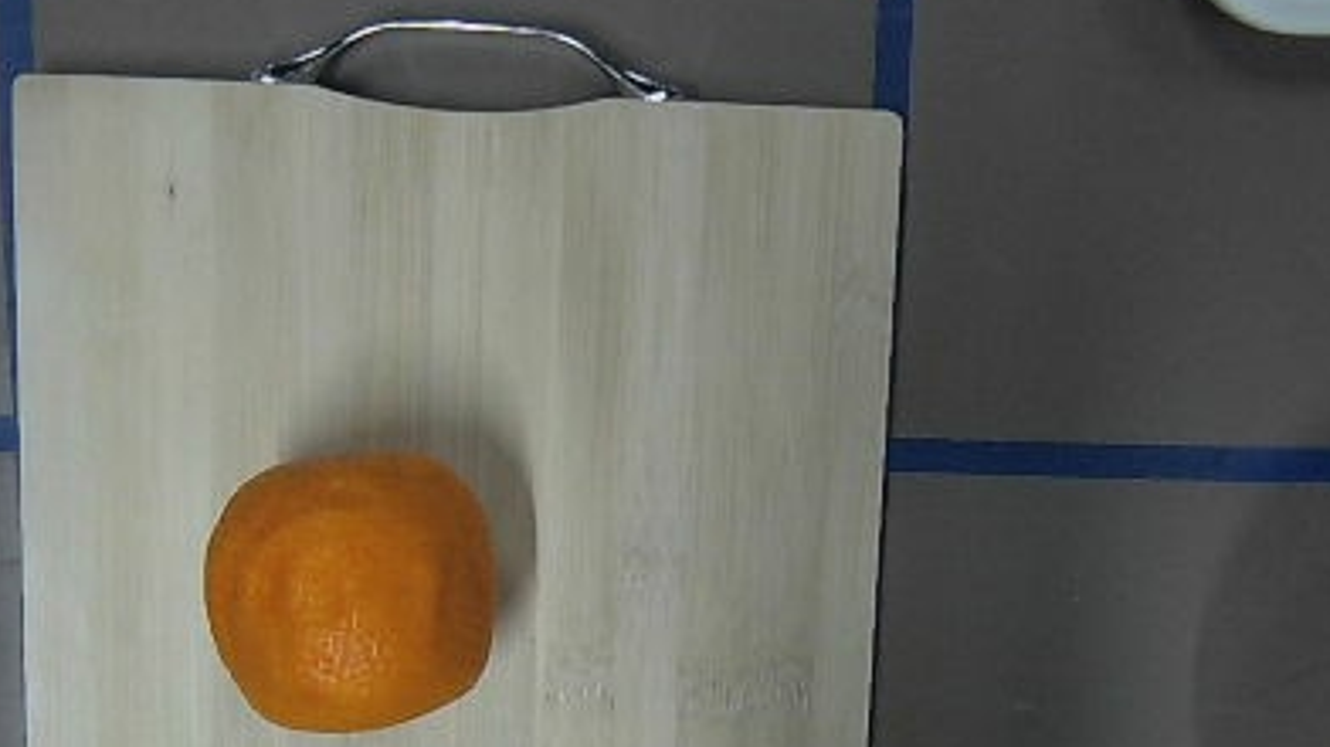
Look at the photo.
Q: Before I do anything, I need to know how wide the orange is. Use centimeters. Return JSON.
A: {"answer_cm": 7.4}
Q: how far away is the orange from the camera in this shot
Use centimeters. Return JSON.
A: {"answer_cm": 38.0}
